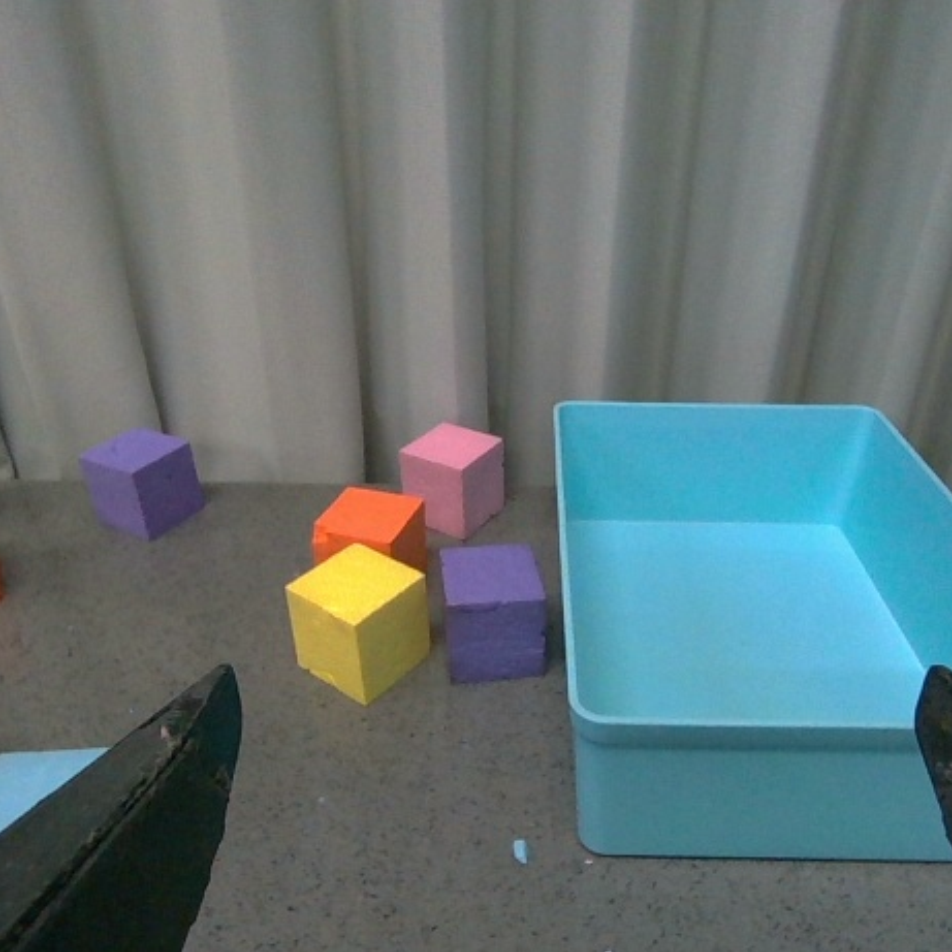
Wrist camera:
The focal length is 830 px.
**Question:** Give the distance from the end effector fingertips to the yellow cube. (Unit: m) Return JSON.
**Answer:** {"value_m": 0.378}

